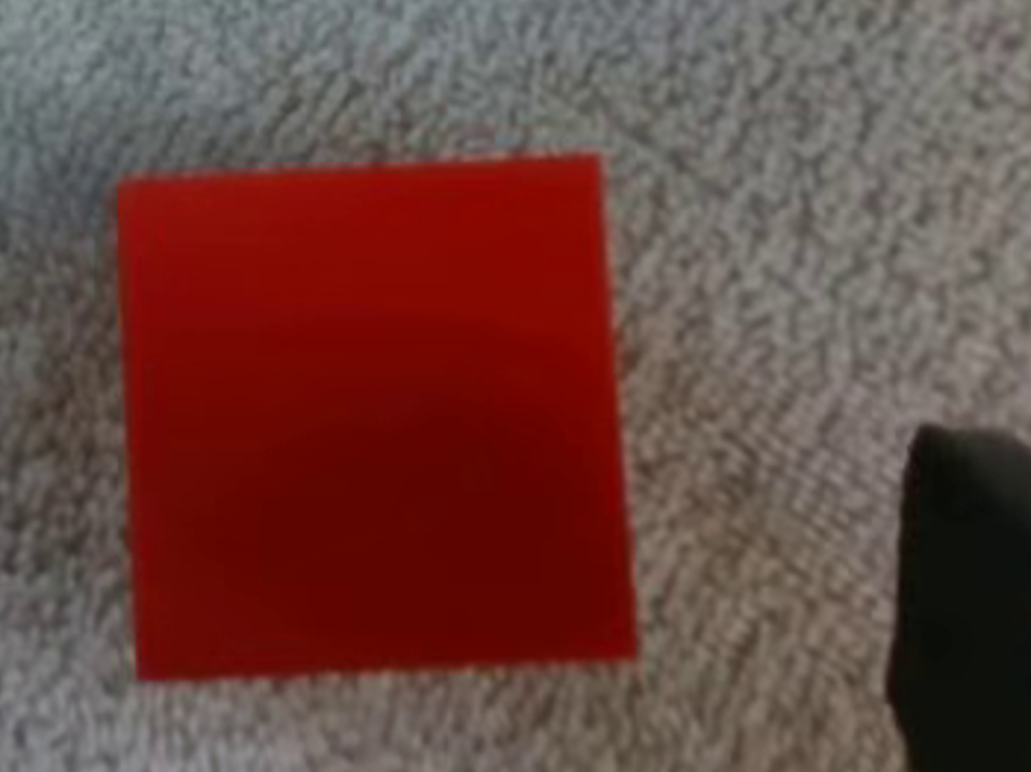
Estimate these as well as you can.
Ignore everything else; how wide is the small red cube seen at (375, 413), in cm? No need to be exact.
Looks like 4 cm.
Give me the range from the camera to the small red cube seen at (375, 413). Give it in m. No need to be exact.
Somewhere near 0.14 m.
